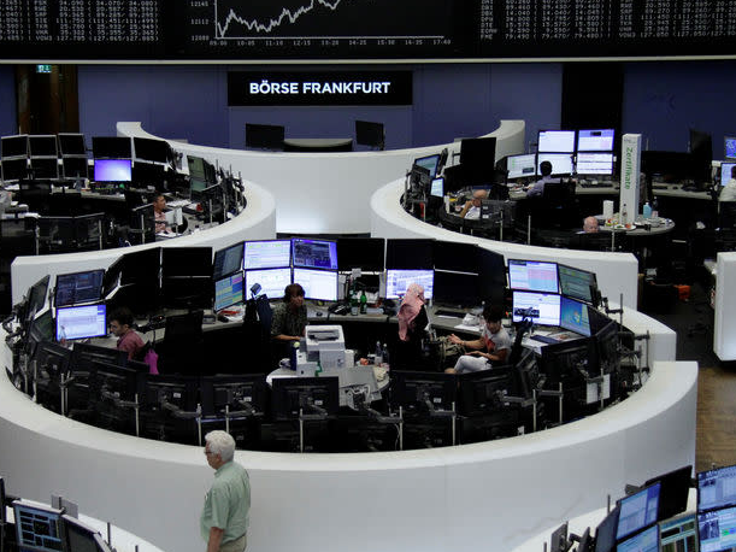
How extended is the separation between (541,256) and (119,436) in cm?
486

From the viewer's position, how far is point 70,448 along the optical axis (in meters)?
7.66

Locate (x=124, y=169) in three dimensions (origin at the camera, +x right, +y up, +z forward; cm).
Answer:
(-288, 126, 1558)

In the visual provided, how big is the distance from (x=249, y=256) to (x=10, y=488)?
368 cm

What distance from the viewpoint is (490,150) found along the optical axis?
15.5 m

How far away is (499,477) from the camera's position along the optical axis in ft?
24.5

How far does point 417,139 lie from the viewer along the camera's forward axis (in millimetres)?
18348

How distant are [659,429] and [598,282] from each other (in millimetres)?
3322

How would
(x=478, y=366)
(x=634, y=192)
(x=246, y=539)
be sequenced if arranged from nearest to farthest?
(x=246, y=539) → (x=478, y=366) → (x=634, y=192)

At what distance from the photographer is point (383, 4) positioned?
15.9 metres

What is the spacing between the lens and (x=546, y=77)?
18182mm

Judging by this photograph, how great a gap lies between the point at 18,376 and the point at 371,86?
932 centimetres

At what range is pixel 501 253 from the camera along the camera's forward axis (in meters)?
11.2

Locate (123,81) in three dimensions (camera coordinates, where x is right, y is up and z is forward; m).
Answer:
(-3.41, 2.71, 18.36)

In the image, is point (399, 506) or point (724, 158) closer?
point (399, 506)

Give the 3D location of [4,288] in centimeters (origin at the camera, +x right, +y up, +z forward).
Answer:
(-363, -13, 1314)

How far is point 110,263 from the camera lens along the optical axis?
447 inches

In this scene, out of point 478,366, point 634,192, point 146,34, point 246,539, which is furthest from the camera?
point 146,34

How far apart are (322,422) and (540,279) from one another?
3.37 m

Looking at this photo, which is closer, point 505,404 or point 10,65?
point 505,404

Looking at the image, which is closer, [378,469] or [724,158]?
[378,469]

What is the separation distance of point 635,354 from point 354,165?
25.3 ft

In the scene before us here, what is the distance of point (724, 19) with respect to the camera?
51.8 feet
